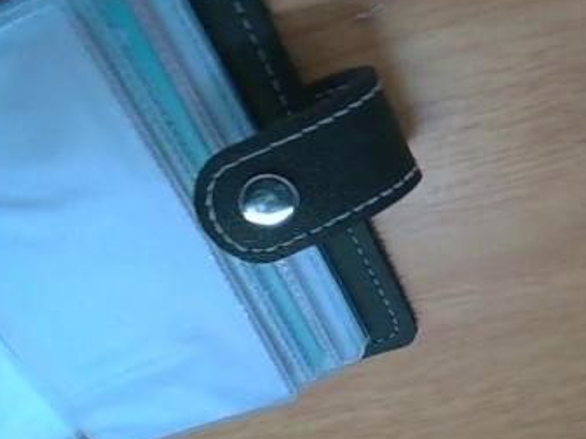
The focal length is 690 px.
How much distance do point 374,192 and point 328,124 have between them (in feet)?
0.05

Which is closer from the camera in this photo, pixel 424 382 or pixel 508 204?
pixel 508 204

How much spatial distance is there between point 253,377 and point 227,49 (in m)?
0.07

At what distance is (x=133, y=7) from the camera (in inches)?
4.60

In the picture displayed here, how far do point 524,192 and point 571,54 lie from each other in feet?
0.09

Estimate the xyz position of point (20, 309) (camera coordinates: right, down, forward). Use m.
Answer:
(-0.057, 0.019, 0.147)

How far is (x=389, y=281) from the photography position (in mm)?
145

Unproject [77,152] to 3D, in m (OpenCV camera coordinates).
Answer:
(-0.038, -0.012, 0.127)

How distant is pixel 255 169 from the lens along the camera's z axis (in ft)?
0.37

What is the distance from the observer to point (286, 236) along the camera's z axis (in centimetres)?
11.6

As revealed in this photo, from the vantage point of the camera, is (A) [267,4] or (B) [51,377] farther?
(B) [51,377]

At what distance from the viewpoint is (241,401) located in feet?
0.50

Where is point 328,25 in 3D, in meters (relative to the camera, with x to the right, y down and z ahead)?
(0.006, -0.034, 0.122)

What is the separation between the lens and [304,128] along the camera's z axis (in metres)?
0.11

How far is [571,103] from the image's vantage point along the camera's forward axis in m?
0.12

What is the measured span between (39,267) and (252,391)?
51mm

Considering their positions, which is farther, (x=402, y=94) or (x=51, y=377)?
(x=51, y=377)

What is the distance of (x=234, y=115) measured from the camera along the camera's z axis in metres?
0.12

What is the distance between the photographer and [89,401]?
0.512ft

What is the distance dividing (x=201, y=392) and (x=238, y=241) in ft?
0.17

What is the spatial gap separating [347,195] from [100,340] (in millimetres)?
66
